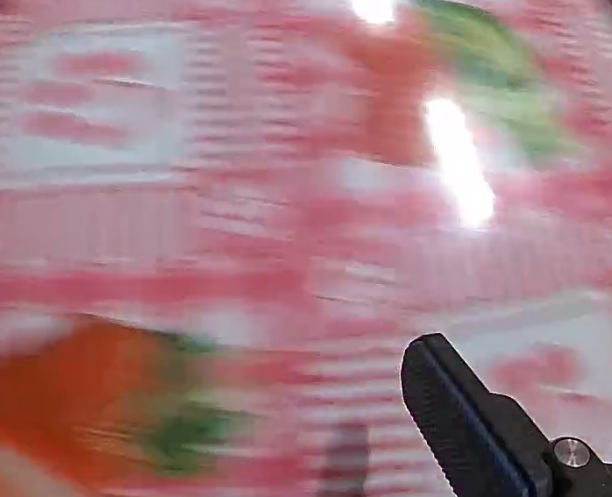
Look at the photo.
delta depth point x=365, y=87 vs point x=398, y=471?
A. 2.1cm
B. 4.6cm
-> B. 4.6cm
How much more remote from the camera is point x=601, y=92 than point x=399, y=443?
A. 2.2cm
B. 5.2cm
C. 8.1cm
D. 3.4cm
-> B. 5.2cm
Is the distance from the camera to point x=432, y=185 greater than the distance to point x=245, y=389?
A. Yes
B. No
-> A. Yes
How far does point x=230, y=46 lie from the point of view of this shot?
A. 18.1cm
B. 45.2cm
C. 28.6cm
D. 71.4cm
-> A. 18.1cm
